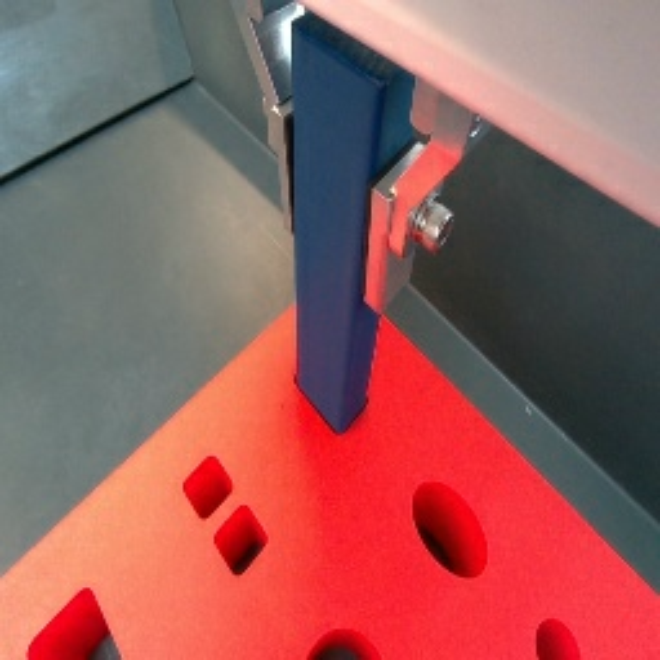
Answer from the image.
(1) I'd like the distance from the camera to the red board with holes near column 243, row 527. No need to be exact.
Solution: 7 inches
